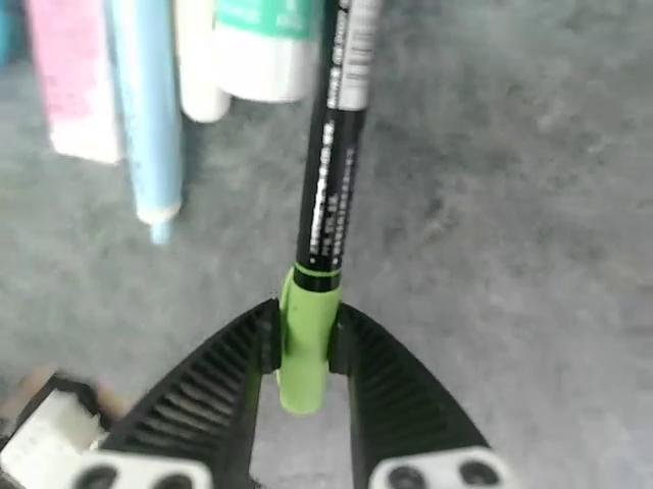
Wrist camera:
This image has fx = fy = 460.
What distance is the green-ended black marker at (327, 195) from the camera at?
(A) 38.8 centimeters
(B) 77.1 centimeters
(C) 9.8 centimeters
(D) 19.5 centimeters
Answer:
C
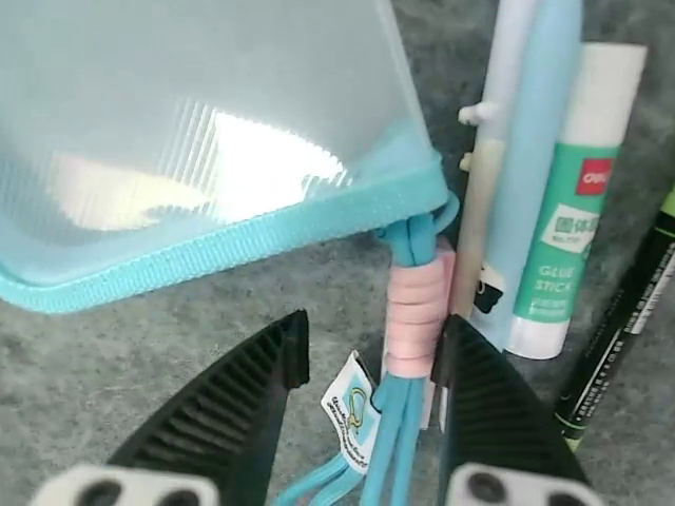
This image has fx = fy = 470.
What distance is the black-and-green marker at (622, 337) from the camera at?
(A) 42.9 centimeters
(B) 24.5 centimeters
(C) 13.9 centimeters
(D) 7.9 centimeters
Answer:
C
